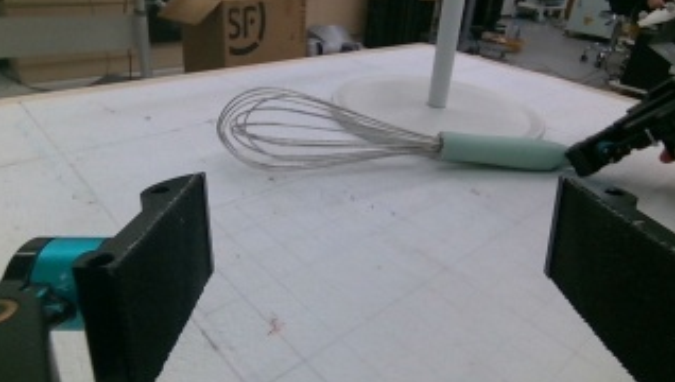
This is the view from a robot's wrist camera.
(1) camera to the white mat seen at (330, 274) longer than camera to the spot at (332, 9)?
Solution: no
(2) Looking at this photo, what's the depth of the spot at (372, 22) in inches?
Solution: 128.5 inches
(3) Between the spot at (597, 374) and the spot at (642, 79), how much farther out is the latter in inches?
Solution: 104.3 inches
